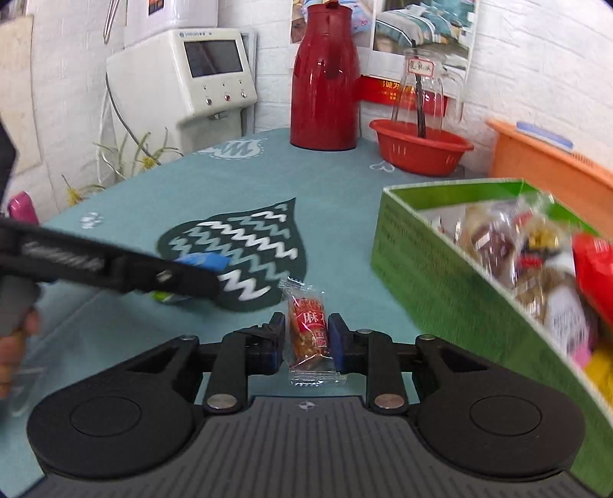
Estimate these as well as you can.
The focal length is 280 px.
The depth of point (297, 269) is 22 cm.
distance from point (297, 269) to point (510, 274) is roughly 15 cm
Measured from the camera, point (74, 352) is 14 cm away.
Between point (510, 274) and point (375, 250), the one closer to the camera is point (510, 274).
